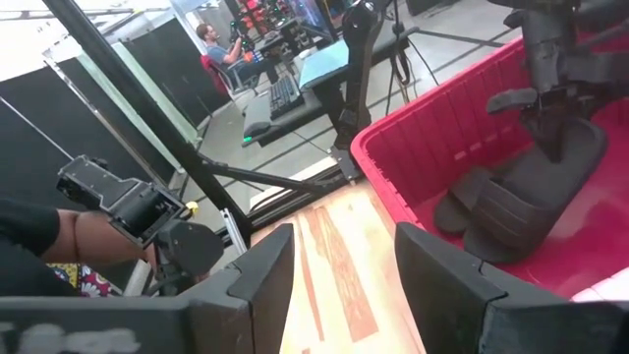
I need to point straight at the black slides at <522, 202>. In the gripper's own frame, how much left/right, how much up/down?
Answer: right by 26.8 centimeters, then down by 12.4 centimeters
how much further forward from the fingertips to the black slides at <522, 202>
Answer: roughly 29.6 centimeters
